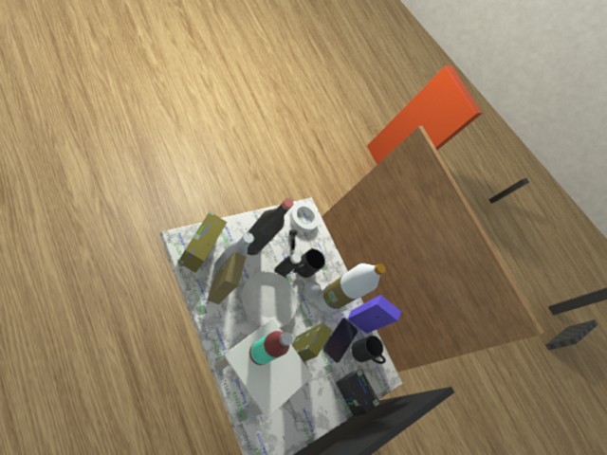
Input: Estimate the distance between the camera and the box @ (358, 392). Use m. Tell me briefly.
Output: Approximately 1.30 meters.
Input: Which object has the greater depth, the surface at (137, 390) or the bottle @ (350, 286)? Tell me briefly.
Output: The surface at (137, 390), by depth.
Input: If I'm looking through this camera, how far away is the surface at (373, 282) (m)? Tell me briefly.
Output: About 1.27 meters.
